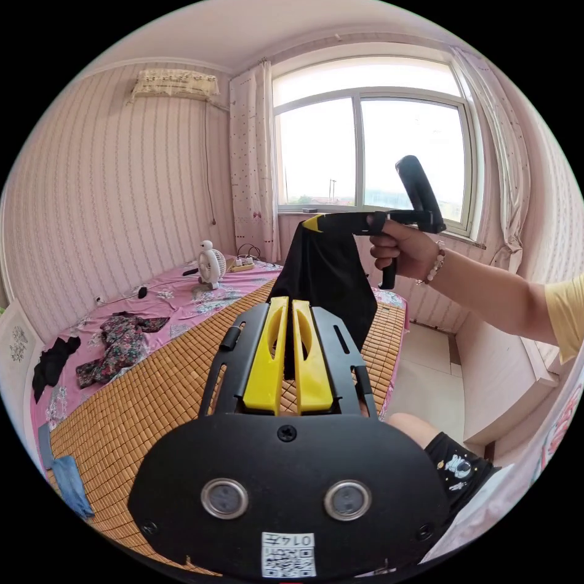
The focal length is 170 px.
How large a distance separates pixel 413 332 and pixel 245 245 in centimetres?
220.9

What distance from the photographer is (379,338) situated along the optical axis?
68.9 cm

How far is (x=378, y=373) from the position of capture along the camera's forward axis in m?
0.538

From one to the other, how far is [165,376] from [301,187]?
2021mm

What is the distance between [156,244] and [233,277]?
1.032 meters

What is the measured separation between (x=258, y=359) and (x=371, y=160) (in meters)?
1.894

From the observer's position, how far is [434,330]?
1.423m

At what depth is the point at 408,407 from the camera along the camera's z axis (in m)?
0.841

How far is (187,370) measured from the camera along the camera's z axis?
1.911 feet

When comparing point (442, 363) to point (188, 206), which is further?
point (188, 206)

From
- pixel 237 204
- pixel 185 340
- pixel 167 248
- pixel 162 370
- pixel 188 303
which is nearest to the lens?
pixel 162 370

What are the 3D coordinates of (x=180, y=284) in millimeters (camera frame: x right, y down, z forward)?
(-932, -71, 1275)

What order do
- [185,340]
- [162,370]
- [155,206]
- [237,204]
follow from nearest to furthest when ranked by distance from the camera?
[162,370], [185,340], [155,206], [237,204]

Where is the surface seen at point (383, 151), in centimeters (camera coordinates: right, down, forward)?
(83.4, -131.1, 114.7)

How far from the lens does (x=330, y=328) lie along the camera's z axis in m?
0.094

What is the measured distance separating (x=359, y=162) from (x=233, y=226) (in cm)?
170.7

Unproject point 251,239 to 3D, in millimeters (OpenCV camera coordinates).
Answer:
(-509, -662, 2077)

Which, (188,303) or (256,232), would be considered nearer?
(188,303)

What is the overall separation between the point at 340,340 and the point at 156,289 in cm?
166.1

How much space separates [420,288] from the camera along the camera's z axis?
133.1 cm

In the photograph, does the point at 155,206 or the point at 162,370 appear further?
the point at 155,206

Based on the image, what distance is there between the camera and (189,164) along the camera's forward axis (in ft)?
4.595

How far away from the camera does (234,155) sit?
1.664 m
